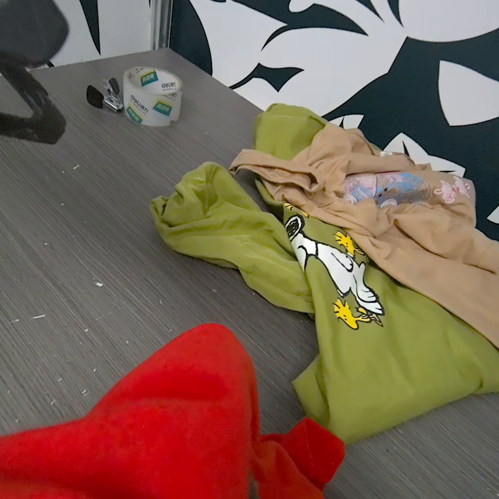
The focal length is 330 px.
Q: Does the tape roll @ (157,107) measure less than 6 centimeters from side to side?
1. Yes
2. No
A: 2
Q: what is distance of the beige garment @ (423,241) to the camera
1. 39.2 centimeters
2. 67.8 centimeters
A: 1
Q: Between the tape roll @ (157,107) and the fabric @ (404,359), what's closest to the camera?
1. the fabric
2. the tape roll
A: 1
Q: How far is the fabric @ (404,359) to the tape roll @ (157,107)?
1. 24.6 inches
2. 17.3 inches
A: 2
